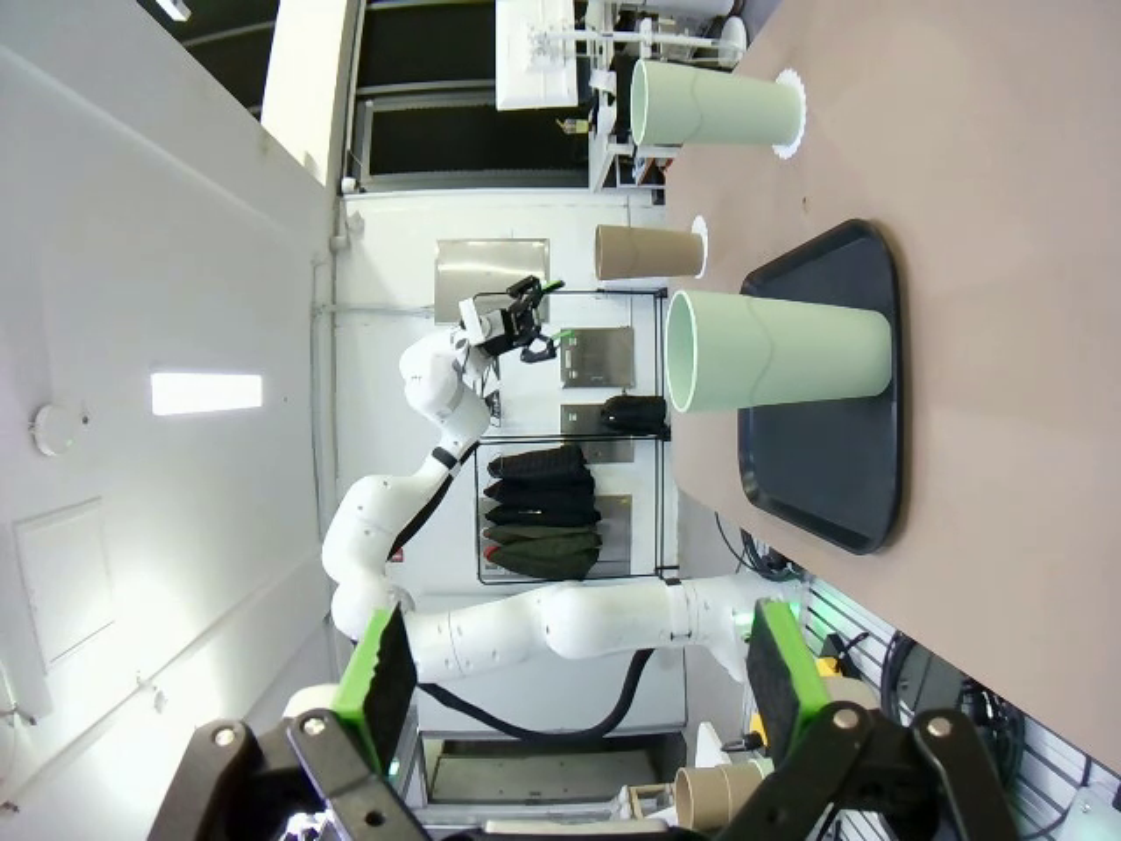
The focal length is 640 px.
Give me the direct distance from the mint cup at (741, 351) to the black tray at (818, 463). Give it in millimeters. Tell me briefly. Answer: Straight line: 210 millimeters.
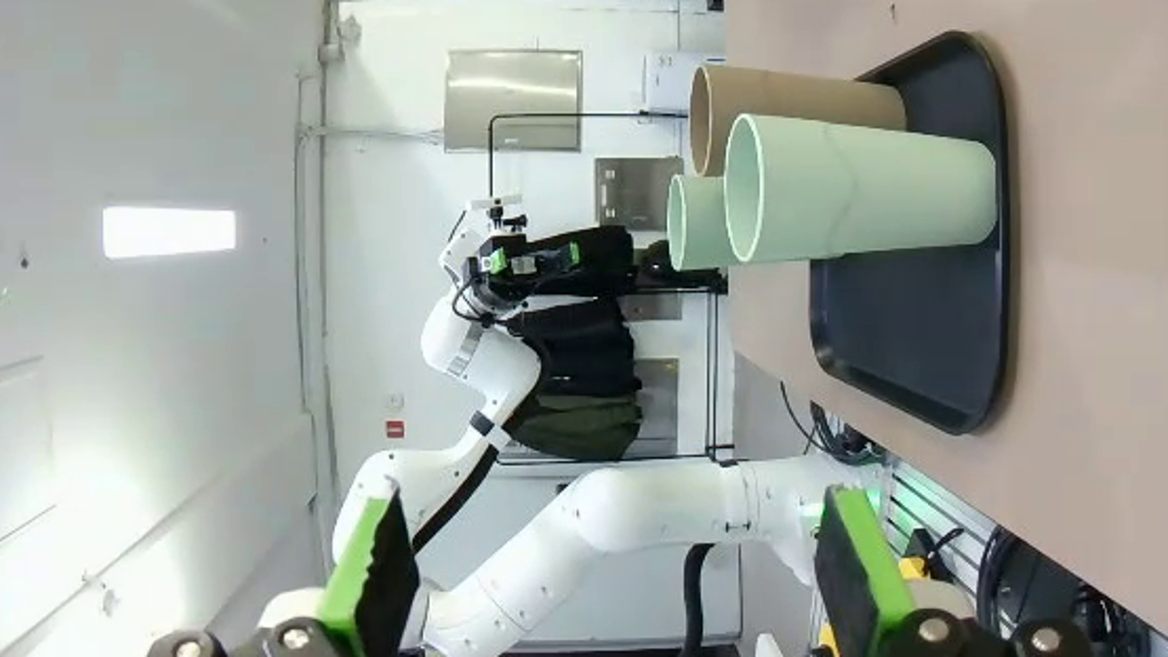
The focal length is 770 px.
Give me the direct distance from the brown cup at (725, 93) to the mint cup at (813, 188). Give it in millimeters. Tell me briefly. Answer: Straight line: 152 millimeters.
